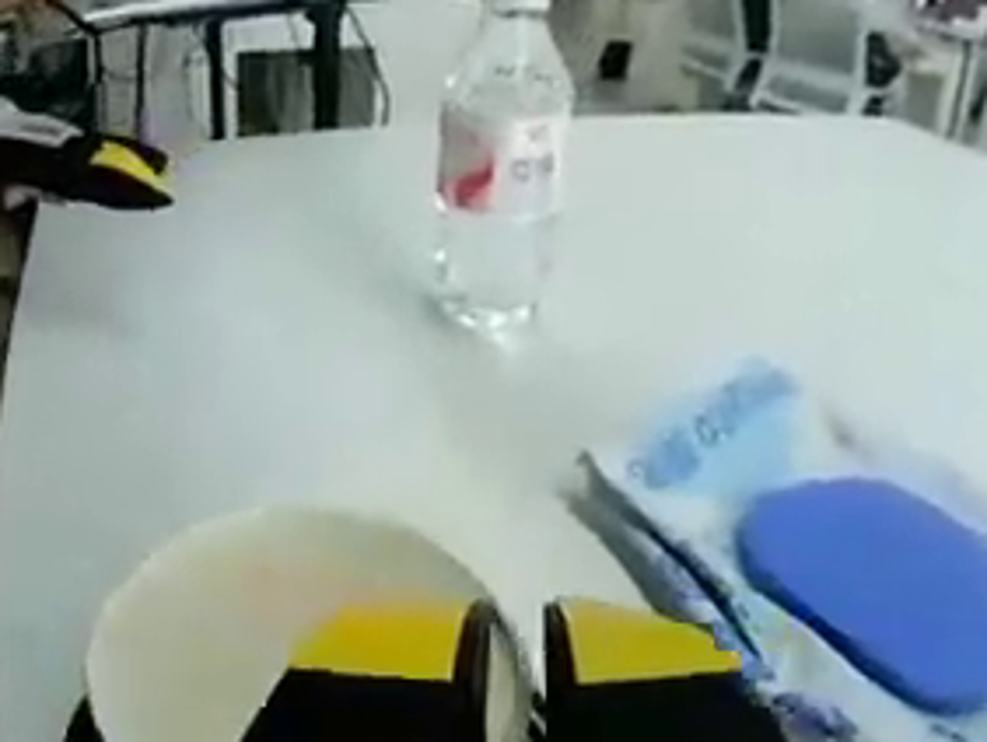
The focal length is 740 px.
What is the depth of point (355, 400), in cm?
31.3
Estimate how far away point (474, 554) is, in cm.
23.9
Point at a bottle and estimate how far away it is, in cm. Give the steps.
Position in the image: (509, 99)
Edges: (441, 140), (562, 156)
Apparent size = √((562 − 441)² + (156 − 140)²) = 122 px
Real size ≈ 5.6 cm
Distance from the camera = focal length × real size / apparent size = 740 × 5.6 / 122 = 34.0 cm
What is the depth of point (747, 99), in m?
3.168
